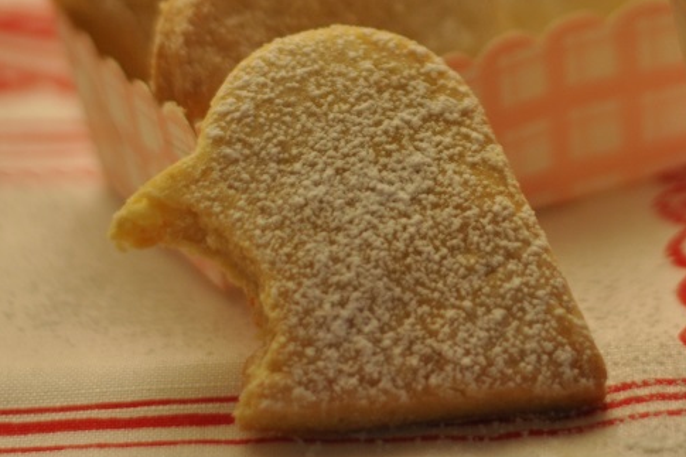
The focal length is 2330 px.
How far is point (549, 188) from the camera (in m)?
0.40
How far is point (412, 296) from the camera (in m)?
0.33
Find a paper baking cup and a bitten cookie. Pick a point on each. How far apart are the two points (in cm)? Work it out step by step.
Paper baking cup: at (521, 87), depth ≈ 38.8 cm
Bitten cookie: at (372, 241), depth ≈ 33.6 cm
Difference across the image ≈ 3.2 cm
Depth difference = 38.8 - 33.6 = 5.2 cm
Distance = √(difference across the image² + depth difference²) = √(3.2² + 5.2²) = 6.1 cm
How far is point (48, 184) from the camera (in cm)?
42.7
